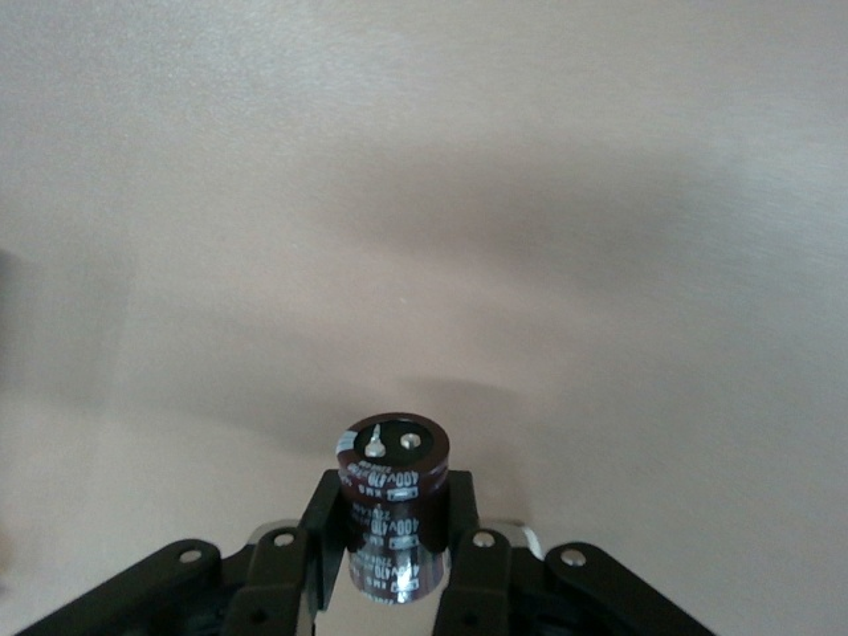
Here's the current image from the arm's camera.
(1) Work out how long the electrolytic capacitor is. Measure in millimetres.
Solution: 53
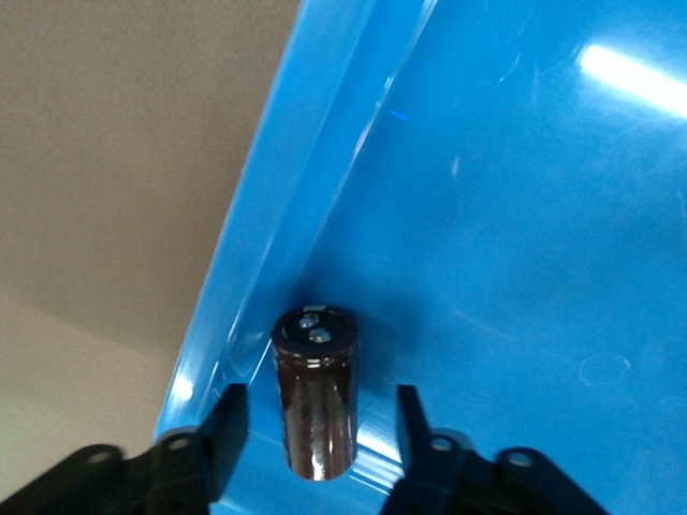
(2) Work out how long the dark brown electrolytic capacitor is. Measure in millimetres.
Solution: 60
